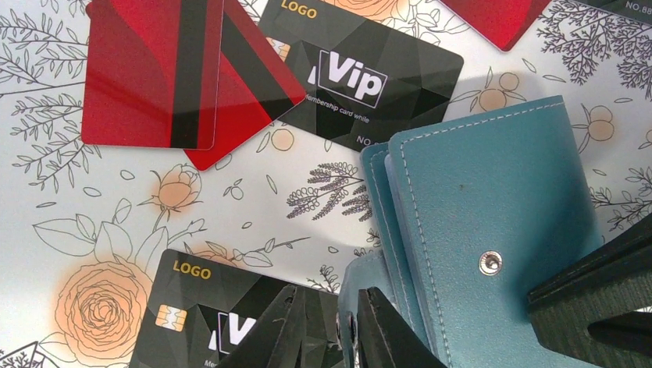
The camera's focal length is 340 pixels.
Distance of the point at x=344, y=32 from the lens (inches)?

5.5

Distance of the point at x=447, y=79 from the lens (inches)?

5.5

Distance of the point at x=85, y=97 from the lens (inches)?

5.4

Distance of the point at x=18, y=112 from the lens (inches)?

5.4

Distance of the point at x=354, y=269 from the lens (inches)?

5.3

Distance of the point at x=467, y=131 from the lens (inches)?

4.6

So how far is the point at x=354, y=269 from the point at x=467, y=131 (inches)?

2.6

